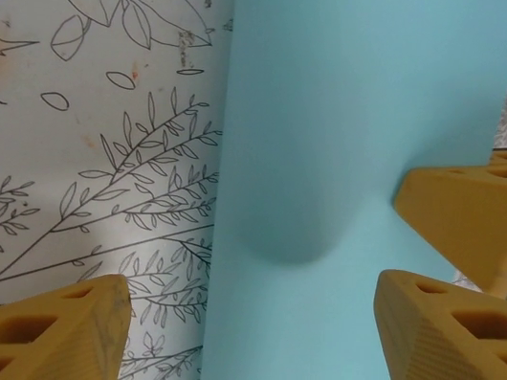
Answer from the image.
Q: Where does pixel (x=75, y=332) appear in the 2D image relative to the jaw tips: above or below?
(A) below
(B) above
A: (A) below
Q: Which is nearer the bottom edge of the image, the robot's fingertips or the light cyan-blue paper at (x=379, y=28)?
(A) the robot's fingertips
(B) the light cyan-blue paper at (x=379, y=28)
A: (A) the robot's fingertips
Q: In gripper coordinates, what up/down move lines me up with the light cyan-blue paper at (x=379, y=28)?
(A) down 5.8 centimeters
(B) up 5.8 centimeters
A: (B) up 5.8 centimeters
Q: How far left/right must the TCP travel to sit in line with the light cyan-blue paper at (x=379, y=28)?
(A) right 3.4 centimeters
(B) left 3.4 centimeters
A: (A) right 3.4 centimeters
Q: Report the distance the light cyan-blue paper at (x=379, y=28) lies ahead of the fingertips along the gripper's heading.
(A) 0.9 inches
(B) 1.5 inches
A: (B) 1.5 inches
